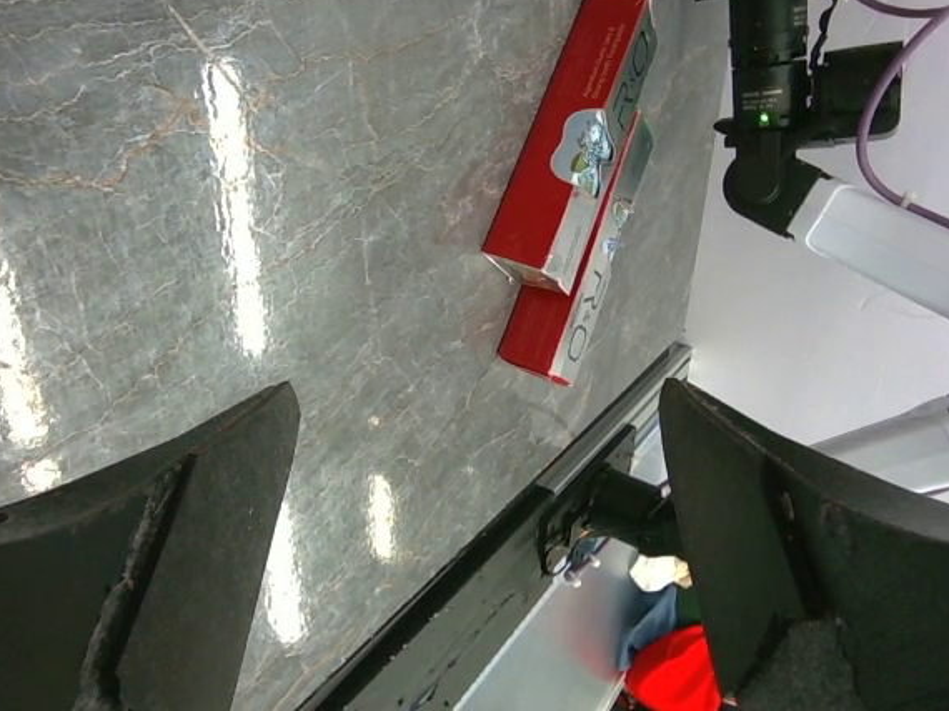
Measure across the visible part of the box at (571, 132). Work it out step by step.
True size ≈ 5.6 cm
Opposite edges: (535, 120), (617, 149)
Apparent size = √((617 − 535)² + (149 − 120)²) = 87 px
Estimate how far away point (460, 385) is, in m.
0.404
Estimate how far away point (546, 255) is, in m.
0.371
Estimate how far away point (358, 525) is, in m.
0.353
